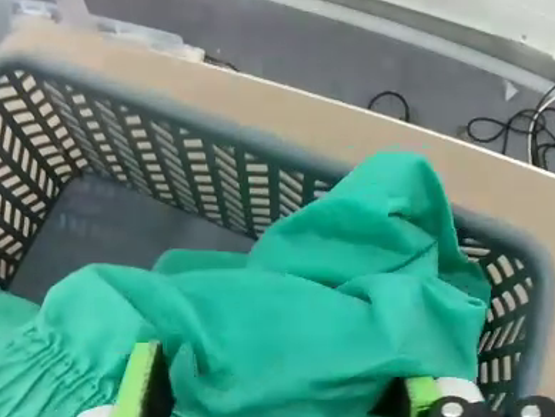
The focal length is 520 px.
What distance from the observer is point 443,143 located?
14.25 inches

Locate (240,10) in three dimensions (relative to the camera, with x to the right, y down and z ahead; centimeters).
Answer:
(-11.9, -62.7, 155.5)

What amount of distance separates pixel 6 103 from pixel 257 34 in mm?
1348

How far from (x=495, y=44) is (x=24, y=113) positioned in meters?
1.463

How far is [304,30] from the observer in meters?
1.517

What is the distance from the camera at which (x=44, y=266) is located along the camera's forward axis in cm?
32.9

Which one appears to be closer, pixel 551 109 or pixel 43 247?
pixel 43 247

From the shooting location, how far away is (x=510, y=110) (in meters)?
1.398

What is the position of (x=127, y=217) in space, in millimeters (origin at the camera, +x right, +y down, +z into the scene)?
(-102, 7, 343)

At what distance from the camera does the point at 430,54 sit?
1.478 metres

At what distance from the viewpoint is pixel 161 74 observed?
1.275 ft

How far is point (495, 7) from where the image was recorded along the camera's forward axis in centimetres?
129.9

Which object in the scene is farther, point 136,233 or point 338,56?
point 338,56

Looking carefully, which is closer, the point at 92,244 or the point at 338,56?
the point at 92,244

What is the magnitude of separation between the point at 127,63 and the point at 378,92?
1128 mm

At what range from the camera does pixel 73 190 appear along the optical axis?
0.350 meters

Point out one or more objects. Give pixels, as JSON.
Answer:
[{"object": "dark mesh basket", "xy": [16, 137]}]

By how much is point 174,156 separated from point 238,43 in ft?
4.339
